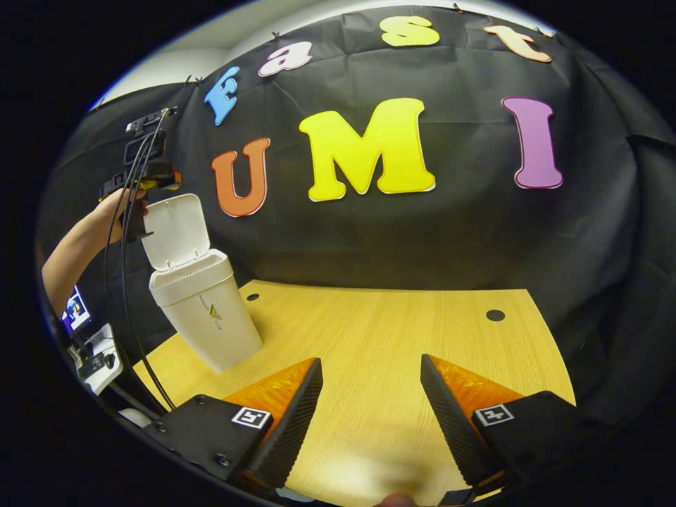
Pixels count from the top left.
Of the two, the point at column 352, row 409 and the point at column 231, row 289, the one nearest the camera is the point at column 352, row 409.
Of the point at column 359, row 227 and the point at column 258, row 243, the camera is farther from the point at column 258, row 243.
Looking through the camera, the point at column 266, row 305 is about 73.2cm away.
A straight line from the point at column 222, row 331 to the point at column 352, row 409 would be 32.0cm long.
Between the point at column 258, row 243 and the point at column 308, row 348, the distance is 46.3cm.
From the camera's viewpoint, the closer of the point at column 308, row 348 and the point at column 222, row 331 is the point at column 222, row 331.
The actual distance between the point at column 231, row 289 and the point at column 359, row 227 is close to 38.0cm.
